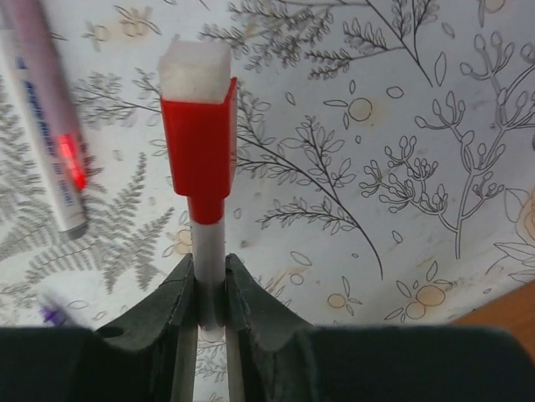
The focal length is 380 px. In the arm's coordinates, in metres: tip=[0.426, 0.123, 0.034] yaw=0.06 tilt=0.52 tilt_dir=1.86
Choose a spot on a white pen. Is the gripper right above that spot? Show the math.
White pen: at (210, 244)
Going straight down, the gripper lands at: (211, 259)
Error right in the image ≈ 0.006 m
Error up in the image ≈ 0.026 m
Image right, in the arm's axes = (cos(yaw), sin(yaw)) = (cos(0.06), sin(0.06)) = (0.998, 0.060)
Image up, in the arm's axes = (-sin(yaw), cos(yaw)) = (-0.060, 0.998)
Move = error right · image right + error up · image up = 0.006 · (0.998, 0.060) + 0.026 · (-0.060, 0.998) = (0.004, 0.026) m
Goal = tip + move = (0.426, 0.123) + (0.004, 0.026) = (0.430, 0.149) m
Distance to move = √(0.004² + 0.026²) = 0.026 m
Lined up (within 0.02 m)? 0.026 ≥ 0.02, so no
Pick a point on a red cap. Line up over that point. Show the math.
Red cap: at (200, 139)
Going straight down, the gripper lands at: (211, 259)
Error right in the image ≈ 0.007 m, after correcting for the viewing angle (in raw pixels, the point is left of the landing spot)
Error up in the image ≈ 0.057 m
Image right, in the arm's axes = (cos(yaw), sin(yaw)) = (cos(0.06), sin(0.06)) = (0.998, 0.060)
Image up, in the arm's axes = (-sin(yaw), cos(yaw)) = (-0.060, 0.998)
Move = error right · image right + error up · image up = 0.007 · (0.998, 0.060) + 0.057 · (-0.060, 0.998) = (0.004, 0.057) m
Goal = tip + move = (0.426, 0.123) + (0.004, 0.057) = (0.430, 0.180) m
Distance to move = √(0.004² + 0.057²) = 0.057 m
Lined up before moving (within 0.02 m)? 0.057 ≥ 0.02, so no
